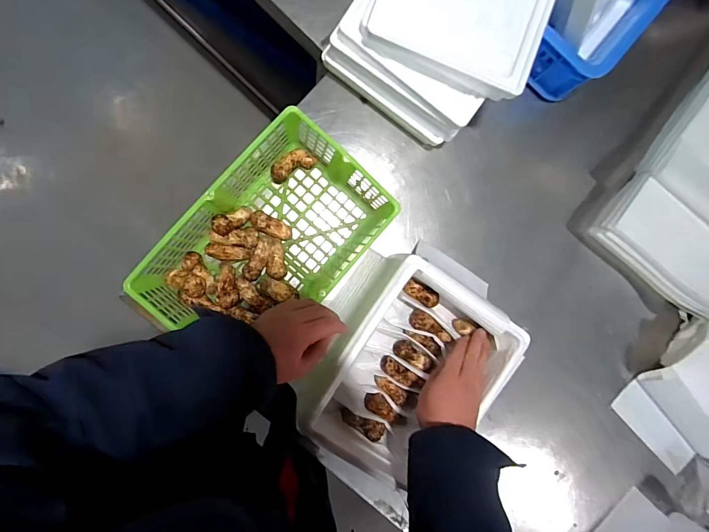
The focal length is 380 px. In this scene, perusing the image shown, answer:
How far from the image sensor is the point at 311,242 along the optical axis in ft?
2.08

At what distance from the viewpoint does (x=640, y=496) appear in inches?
28.52

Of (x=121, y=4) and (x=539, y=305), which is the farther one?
(x=121, y=4)

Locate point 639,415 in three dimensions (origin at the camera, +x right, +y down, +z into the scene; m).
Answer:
(0.545, 0.286, 0.721)

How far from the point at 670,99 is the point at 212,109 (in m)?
1.41

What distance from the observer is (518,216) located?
2.194 feet

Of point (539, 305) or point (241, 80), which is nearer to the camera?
point (539, 305)

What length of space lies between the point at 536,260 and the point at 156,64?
4.901 feet

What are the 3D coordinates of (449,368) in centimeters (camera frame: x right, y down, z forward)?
(13.4, 14.6, 53.3)

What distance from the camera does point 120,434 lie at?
1.172 feet

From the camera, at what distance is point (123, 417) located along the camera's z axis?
36.0 cm

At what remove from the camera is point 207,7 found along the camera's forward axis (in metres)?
1.36

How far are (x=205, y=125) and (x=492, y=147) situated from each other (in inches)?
47.55

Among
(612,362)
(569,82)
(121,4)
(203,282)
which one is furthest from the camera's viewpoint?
(121,4)

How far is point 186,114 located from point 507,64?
1314 mm

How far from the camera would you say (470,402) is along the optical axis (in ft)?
1.71

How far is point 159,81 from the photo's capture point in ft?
4.66

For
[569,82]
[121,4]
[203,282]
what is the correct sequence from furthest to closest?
[121,4] → [569,82] → [203,282]

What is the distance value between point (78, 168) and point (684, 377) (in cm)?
193.6

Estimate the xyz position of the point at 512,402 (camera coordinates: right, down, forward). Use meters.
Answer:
(0.290, 0.250, 0.689)

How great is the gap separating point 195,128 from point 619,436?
1618 millimetres

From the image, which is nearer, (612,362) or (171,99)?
(612,362)

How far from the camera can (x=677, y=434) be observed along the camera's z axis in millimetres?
712
